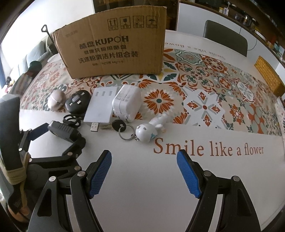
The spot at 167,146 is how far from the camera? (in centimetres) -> Its depth is about 15.6 centimetres.
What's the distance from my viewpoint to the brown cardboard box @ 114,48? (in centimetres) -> That's 16.6 centimetres.
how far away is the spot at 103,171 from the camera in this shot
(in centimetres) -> It's 8.7 centimetres away.
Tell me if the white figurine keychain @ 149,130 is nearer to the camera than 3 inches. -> No
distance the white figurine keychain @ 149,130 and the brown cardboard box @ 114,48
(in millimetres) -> Around 164 millimetres.
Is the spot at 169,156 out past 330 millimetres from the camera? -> No
